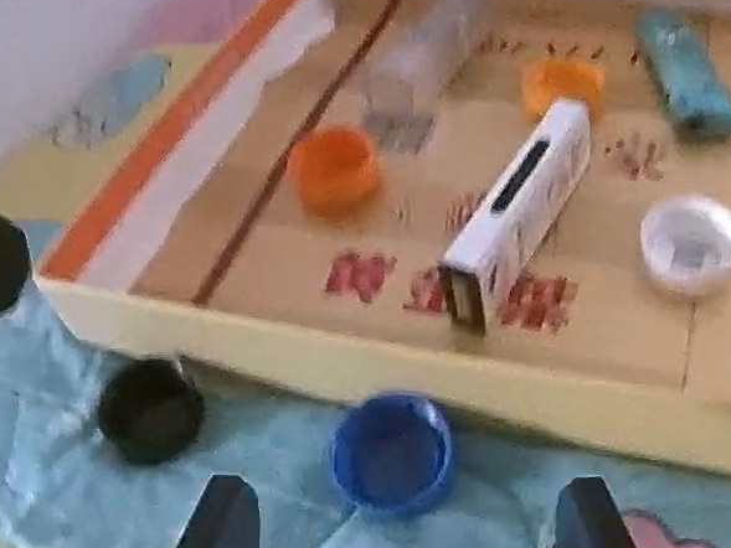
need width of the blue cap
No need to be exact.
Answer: Around 31 millimeters.
